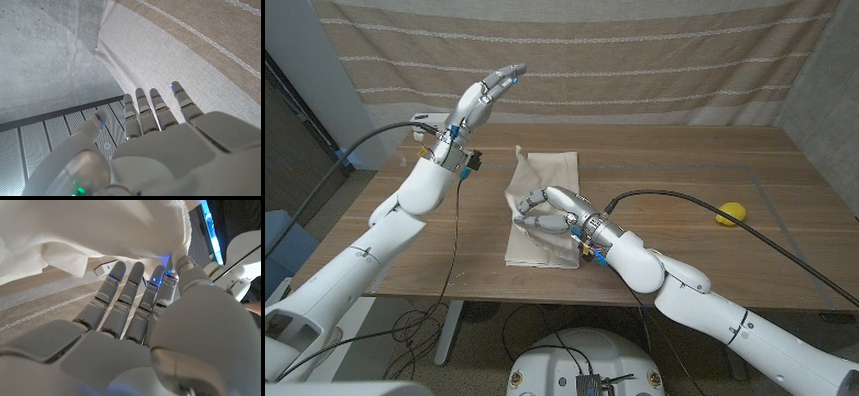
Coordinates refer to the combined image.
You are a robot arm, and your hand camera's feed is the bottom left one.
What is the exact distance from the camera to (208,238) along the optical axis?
64.30 inches

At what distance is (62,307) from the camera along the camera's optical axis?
67.3 cm

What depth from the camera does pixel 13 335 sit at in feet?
1.755

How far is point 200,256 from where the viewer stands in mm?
1763

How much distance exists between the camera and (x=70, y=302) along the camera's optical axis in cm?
70.3

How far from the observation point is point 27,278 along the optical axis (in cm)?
48.5

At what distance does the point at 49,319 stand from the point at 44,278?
6.34 inches

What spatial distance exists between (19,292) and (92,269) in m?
0.340

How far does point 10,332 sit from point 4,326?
0.026 metres

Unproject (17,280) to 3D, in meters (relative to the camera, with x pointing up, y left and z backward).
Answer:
(0.045, 0.336, -0.465)

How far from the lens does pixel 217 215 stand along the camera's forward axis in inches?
53.76

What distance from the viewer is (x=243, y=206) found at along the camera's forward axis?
2.528ft

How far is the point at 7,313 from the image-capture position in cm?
54.3

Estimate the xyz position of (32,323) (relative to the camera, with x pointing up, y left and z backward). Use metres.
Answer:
(-0.092, 0.374, -0.578)

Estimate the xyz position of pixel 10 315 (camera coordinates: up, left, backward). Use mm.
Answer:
(-59, 421, -547)

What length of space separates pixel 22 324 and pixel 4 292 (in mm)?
120
